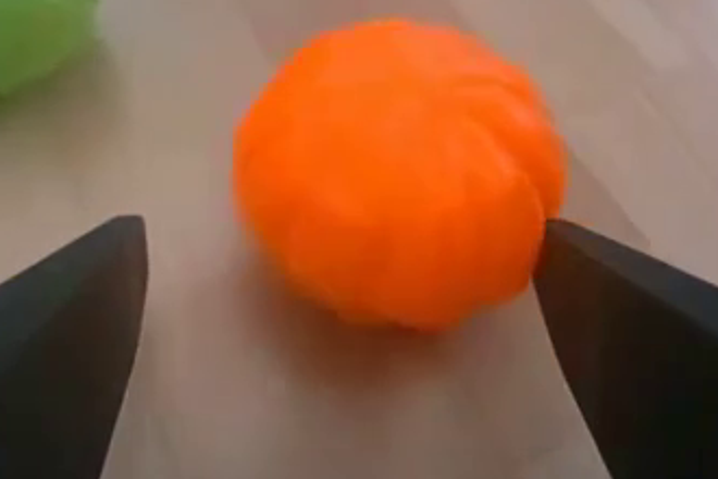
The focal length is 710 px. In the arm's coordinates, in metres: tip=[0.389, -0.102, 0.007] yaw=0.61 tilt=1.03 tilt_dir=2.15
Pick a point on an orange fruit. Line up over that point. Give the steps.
Orange fruit: at (399, 170)
Going straight down, the gripper lands at: (351, 257)
Gap right in the image ≈ 0.005 m
Gap up in the image ≈ 0.003 m
Image right, in the arm's axes = (cos(yaw), sin(yaw)) = (cos(0.61), sin(0.61)) = (0.820, 0.573)
Image up, in the arm's axes = (-sin(yaw), cos(yaw)) = (-0.573, 0.820)
Move = gap right × image right + gap up × image up = 0.005 × (0.820, 0.573) + 0.003 × (-0.573, 0.820) = (0.002, 0.005) m
New position = tip + move = (0.389, -0.102) + (0.002, 0.005) = (0.391, -0.097) m
Distance to move = √(0.002² + 0.005²) = 0.005 m
Already lined up (within 0.02 m)? 0.005 < 0.02, so yes
